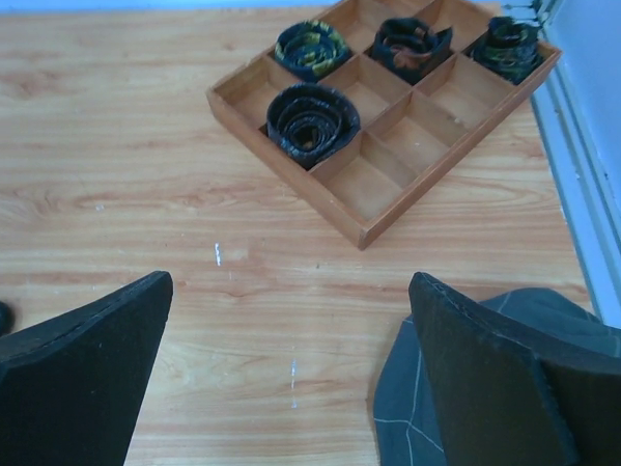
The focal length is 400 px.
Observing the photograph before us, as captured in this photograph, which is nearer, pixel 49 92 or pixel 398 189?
pixel 398 189

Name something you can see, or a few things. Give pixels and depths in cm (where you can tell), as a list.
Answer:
- dark grey cover (430,411)
- wooden compartment tray (424,140): 47.6 cm

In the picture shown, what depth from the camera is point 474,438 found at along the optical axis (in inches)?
3.81

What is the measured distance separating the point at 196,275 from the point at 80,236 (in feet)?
0.478

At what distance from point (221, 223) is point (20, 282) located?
221mm

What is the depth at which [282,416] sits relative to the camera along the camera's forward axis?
0.359m

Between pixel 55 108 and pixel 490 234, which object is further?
pixel 55 108

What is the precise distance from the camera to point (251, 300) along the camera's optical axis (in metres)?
0.407

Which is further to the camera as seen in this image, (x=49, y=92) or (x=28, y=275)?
(x=49, y=92)

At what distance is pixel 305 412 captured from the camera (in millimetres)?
360

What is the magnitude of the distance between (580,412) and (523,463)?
2.4 centimetres

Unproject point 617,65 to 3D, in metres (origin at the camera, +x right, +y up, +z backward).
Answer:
(0.371, 0.202, -0.485)

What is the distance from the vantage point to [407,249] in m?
0.428

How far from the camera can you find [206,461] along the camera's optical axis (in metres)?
0.345

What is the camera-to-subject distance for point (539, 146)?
0.483 meters

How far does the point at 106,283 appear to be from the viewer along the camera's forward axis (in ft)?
1.376

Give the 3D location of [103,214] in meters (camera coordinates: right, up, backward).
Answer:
(-0.237, 0.021, -0.457)

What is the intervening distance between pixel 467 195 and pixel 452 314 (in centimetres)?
37.7
